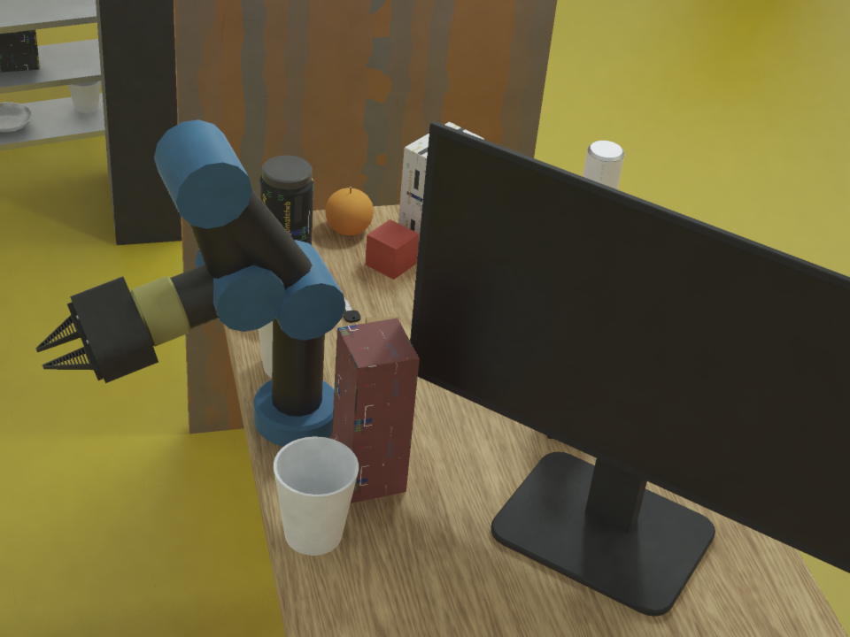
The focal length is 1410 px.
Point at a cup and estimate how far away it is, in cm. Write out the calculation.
Position in the image: (314, 475)
Edges: (316, 437), (316, 555)
Apparent size = 555 - 437 = 118 px
True size ≈ 12.8 cm
Depth = focal length × true size / apparent size = 1410 × 12.8 / 118 = 152.9 cm
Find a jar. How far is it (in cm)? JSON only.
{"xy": [289, 194], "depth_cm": 187.0}
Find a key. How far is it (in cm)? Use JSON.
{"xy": [351, 314], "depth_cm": 186.9}
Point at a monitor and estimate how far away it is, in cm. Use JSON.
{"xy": [633, 368], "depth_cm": 144.7}
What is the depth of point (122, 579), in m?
2.373
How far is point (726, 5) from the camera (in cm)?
432.0
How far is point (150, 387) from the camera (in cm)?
275.6
